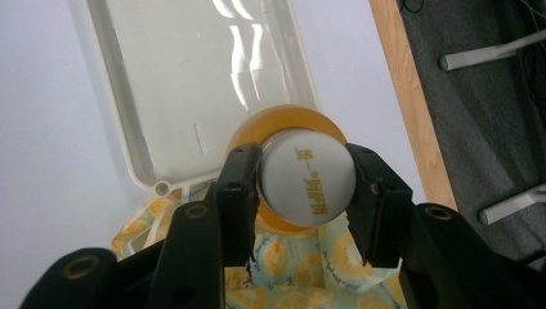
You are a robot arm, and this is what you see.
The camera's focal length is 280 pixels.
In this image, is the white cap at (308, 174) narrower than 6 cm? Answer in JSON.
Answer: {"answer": true}
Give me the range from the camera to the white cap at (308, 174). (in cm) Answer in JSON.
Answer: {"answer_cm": 9.2}
